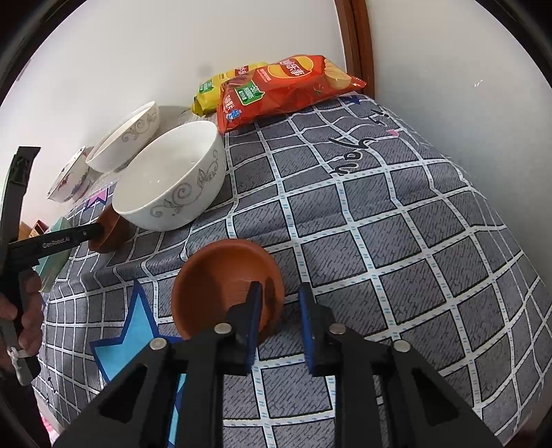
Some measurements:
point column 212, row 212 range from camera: 0.189 meters
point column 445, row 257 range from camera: 0.114 meters
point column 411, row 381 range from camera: 0.045 meters
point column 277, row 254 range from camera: 0.152 meters
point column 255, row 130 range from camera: 0.258 meters
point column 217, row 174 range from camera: 0.165 meters
